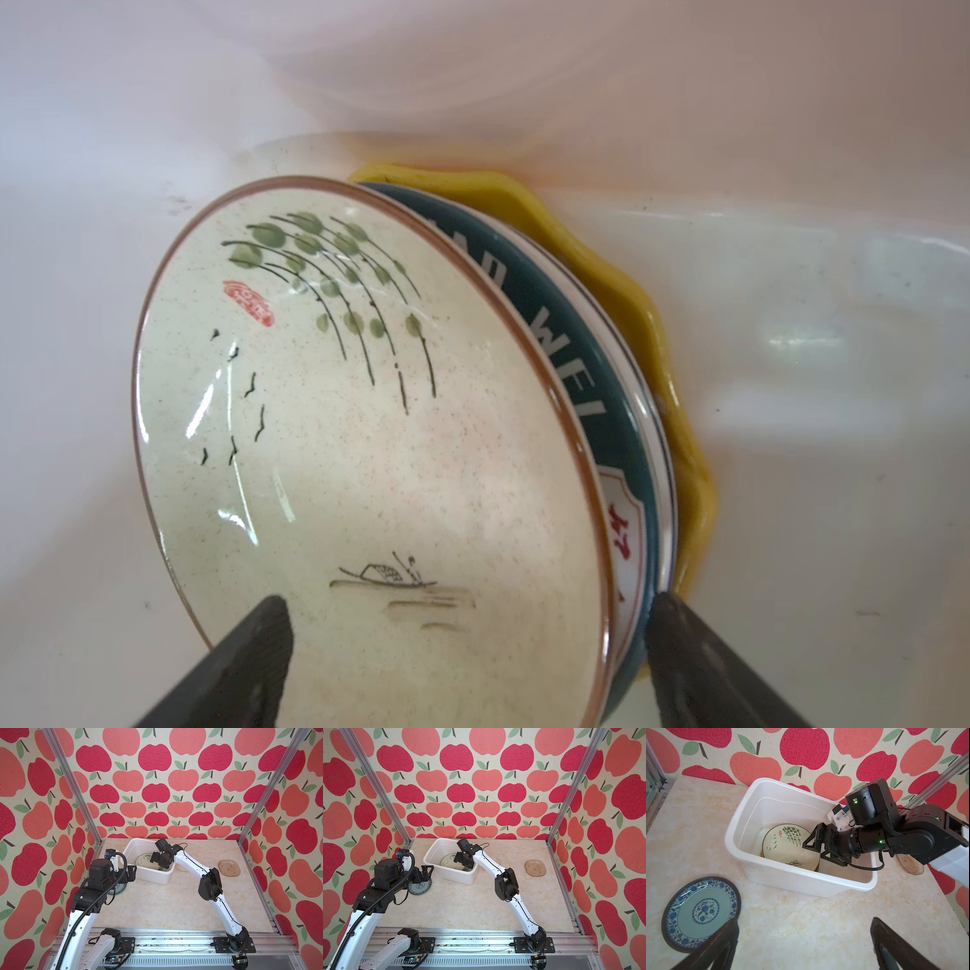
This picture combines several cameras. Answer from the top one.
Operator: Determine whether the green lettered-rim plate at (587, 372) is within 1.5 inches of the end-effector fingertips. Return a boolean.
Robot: False
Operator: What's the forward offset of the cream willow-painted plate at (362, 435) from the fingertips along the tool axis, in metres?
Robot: 0.060
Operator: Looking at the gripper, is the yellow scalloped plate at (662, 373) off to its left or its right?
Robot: right
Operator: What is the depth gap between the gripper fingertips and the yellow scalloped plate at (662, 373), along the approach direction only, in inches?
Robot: 1.7
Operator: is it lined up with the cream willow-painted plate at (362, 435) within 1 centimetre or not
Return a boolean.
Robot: False
